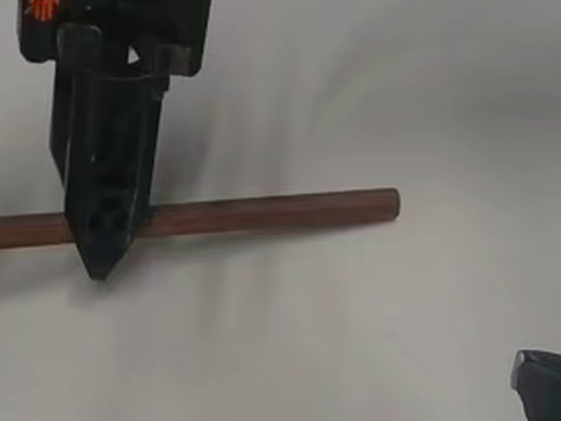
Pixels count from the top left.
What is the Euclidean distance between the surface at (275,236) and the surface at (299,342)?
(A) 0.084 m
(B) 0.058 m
(B)
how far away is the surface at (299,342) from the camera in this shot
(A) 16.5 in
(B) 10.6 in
(B)
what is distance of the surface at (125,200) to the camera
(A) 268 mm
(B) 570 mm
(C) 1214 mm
(A)
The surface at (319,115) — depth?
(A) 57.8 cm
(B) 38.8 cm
(B)
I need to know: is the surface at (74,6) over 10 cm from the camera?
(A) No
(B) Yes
(B)
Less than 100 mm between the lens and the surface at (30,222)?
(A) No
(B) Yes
(A)
